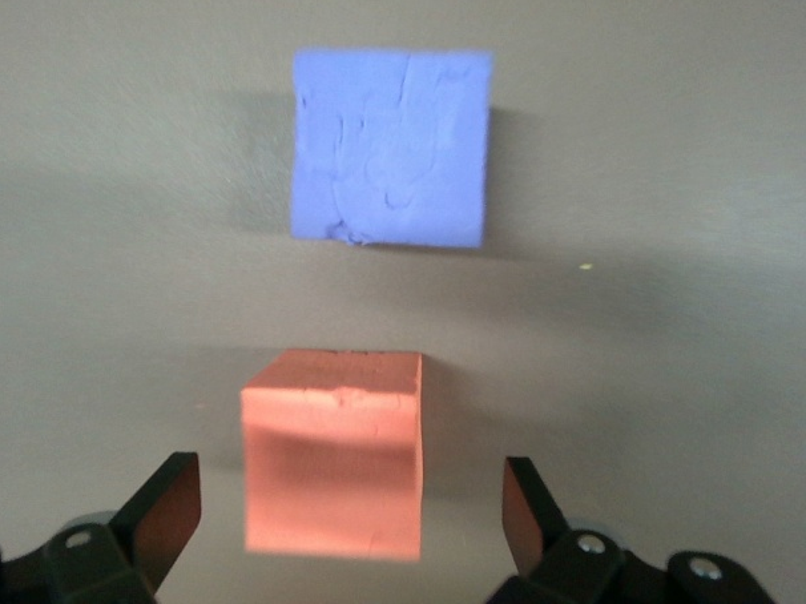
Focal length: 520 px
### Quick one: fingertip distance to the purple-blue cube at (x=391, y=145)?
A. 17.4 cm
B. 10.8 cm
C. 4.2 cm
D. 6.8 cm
B.

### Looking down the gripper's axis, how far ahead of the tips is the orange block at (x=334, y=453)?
1.1 cm

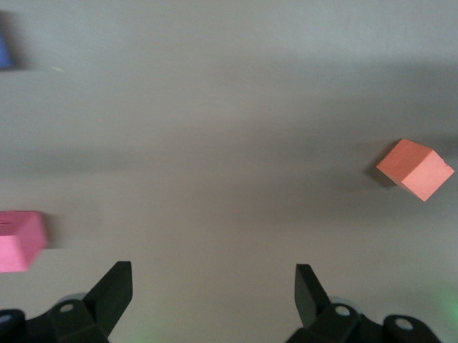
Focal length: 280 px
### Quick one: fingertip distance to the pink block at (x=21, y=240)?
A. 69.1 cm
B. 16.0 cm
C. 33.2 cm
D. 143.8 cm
C.

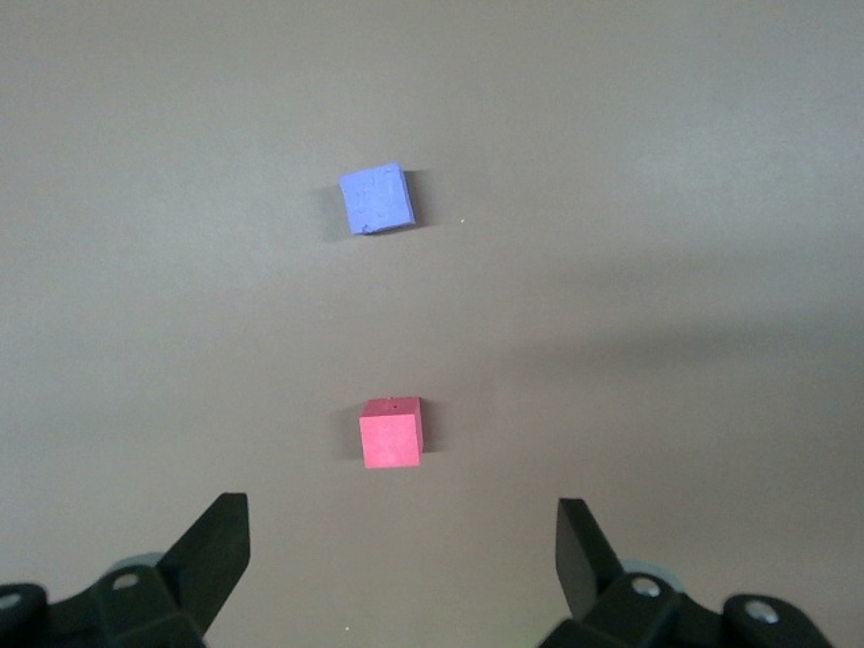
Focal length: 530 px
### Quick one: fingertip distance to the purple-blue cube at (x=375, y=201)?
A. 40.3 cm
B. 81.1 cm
A.

